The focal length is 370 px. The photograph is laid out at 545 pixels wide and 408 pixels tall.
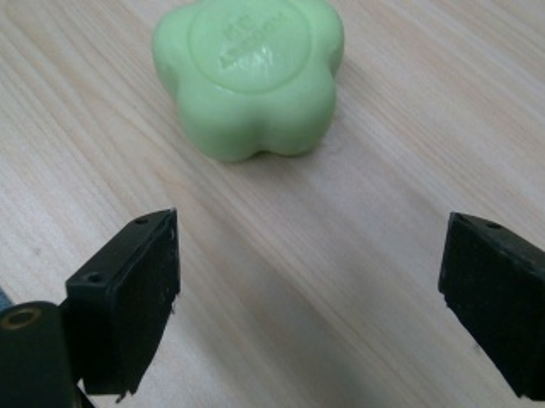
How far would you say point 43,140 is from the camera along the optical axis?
0.475 feet

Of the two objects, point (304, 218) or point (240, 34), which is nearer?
point (240, 34)

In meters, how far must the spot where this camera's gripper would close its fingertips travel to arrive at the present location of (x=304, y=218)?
0.03

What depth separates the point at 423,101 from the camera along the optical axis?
0.15 metres

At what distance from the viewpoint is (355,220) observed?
14.0 cm

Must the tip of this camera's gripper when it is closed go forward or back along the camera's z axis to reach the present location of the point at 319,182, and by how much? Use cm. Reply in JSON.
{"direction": "forward", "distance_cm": 3.1}

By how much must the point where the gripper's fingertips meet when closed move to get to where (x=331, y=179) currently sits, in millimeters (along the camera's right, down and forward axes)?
(14, -16, 31)

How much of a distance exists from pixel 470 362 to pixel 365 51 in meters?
0.13

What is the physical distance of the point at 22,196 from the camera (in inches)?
5.48

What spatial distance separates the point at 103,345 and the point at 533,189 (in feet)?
0.52

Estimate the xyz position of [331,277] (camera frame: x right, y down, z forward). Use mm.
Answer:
(21, 27, 135)

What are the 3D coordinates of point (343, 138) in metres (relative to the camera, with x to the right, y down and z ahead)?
(0.028, -0.026, 0.148)

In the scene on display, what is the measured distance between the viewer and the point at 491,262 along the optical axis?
0.253 feet

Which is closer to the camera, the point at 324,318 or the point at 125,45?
the point at 324,318

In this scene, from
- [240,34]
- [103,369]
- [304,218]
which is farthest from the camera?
[304,218]

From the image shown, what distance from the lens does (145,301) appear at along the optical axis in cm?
7.4

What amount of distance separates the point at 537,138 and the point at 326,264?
10.2 centimetres

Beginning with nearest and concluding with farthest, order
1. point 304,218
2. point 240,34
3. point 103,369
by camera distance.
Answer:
point 103,369 < point 240,34 < point 304,218

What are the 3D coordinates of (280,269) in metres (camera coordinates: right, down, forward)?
(0.003, 0.024, 0.135)

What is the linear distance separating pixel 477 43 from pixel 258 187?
0.380 ft

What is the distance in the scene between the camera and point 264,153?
0.477 ft

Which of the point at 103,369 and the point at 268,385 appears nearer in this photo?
the point at 103,369

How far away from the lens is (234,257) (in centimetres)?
13.6

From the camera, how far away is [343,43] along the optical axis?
0.402 ft

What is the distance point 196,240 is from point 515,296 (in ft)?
0.33

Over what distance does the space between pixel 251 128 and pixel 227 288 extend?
0.06 m

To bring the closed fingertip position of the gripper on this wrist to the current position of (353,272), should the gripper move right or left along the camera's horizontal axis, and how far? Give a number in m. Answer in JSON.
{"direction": "right", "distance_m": 0.020}
